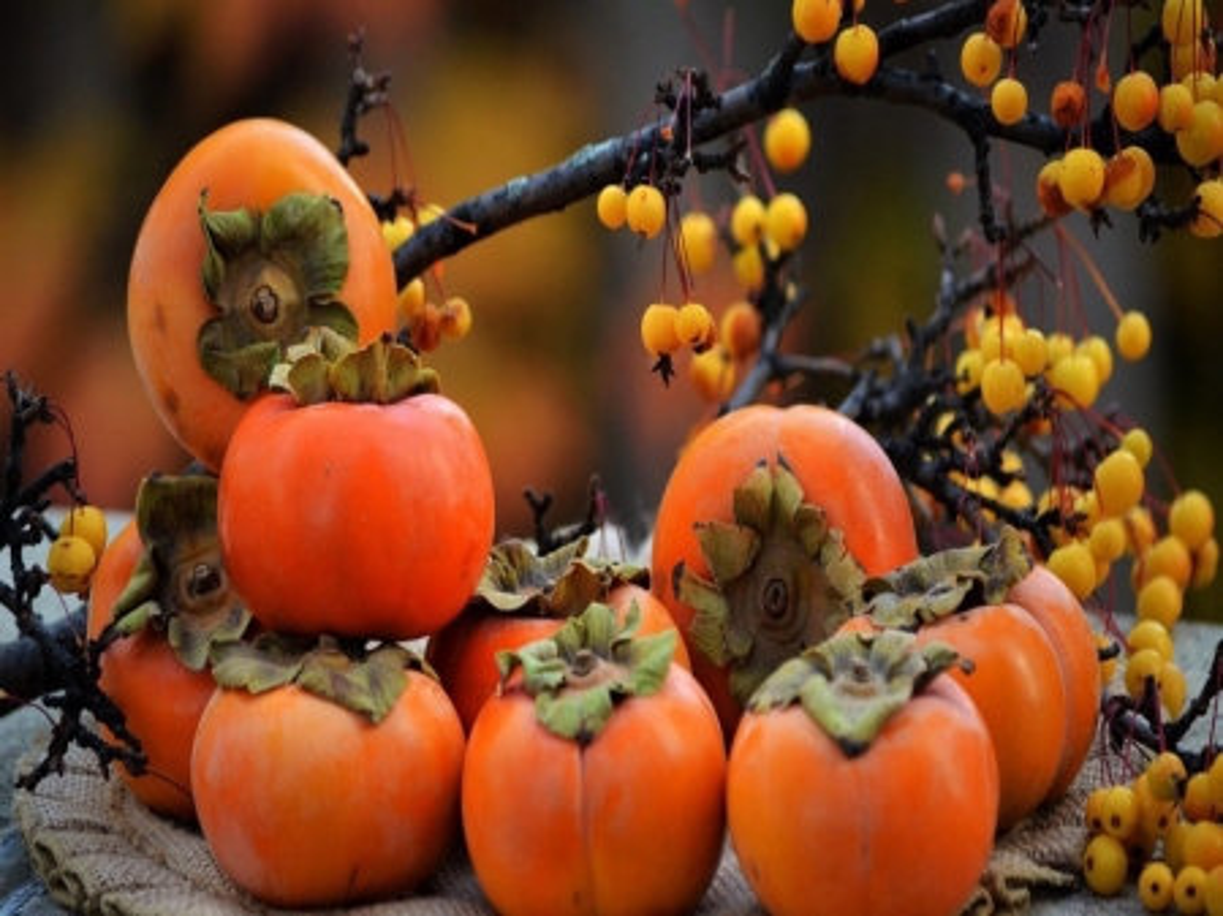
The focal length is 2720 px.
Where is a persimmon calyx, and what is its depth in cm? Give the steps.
Position in the image: (767, 580)
Edge pixels: (732, 694), (797, 482)
Size in pixels = √((797 − 732)² + (694 − 482)²) = 222 px
Actual size ≈ 5.0 cm
Distance = focal length × actual size / size in pixels = 2720 × 5.0 / 222 = 61.3 cm
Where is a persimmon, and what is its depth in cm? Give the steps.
Position in the image: (251, 281)
Edge pixels: (158, 414), (319, 142)
Size in pixels = √((319 − 158)² + (414 − 142)²) = 316 px
Actual size ≈ 7.3 cm
Distance = focal length × actual size / size in pixels = 2720 × 7.3 / 316 = 62.8 cm
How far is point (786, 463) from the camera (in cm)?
61.3
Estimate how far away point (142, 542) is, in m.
0.618
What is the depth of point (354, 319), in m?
0.636
